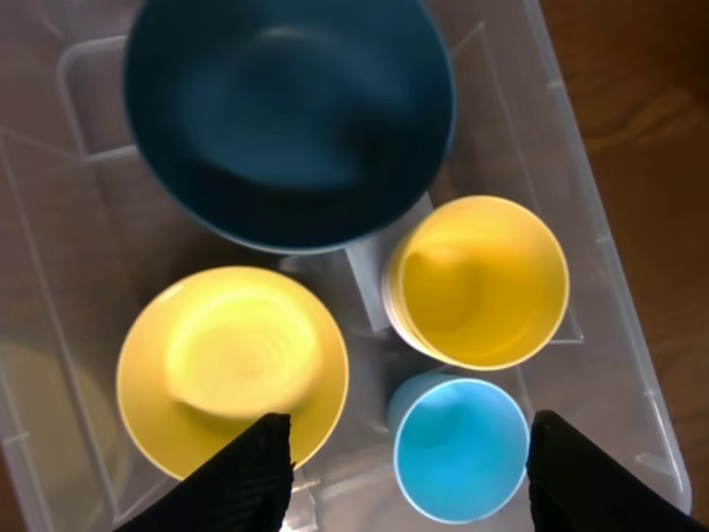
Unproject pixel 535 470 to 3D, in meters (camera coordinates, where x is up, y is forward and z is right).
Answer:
(-0.032, 0.071, 0.028)

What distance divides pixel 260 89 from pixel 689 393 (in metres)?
0.410

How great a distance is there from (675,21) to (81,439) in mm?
530

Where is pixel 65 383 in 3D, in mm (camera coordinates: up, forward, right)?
(-58, 247, -140)

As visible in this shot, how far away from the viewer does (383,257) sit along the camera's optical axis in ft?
1.139

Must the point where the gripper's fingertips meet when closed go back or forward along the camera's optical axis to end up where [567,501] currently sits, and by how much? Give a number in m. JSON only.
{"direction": "back", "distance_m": 0.034}

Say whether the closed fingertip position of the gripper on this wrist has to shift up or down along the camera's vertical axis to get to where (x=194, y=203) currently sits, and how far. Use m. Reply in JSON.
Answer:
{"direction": "up", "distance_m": 0.066}

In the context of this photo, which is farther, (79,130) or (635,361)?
(79,130)

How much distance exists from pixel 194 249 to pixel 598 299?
25.5 cm

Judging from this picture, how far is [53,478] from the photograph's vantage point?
0.208m

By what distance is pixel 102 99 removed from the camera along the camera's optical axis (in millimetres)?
332

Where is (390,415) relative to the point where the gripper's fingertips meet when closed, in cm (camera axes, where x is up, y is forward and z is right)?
(-6.7, 22.7, 1.7)

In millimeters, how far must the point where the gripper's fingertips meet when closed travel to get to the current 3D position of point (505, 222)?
165

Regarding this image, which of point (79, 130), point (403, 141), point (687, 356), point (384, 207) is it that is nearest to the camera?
point (384, 207)

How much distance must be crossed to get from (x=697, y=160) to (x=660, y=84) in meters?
0.073

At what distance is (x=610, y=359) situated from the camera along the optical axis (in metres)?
0.245

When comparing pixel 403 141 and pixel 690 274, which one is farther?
pixel 690 274

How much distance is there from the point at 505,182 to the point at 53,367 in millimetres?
309

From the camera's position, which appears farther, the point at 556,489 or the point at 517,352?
the point at 517,352

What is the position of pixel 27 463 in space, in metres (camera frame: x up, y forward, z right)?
(-0.076, 0.195, -0.125)

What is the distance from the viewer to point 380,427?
0.342 meters

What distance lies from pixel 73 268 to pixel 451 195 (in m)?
0.261

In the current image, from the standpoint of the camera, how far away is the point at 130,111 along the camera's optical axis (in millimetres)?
235

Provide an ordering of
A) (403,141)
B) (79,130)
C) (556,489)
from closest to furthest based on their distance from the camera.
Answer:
(556,489), (403,141), (79,130)

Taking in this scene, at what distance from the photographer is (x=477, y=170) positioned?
36.1 centimetres

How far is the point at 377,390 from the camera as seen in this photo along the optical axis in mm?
342

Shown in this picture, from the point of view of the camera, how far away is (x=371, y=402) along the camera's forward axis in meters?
0.342
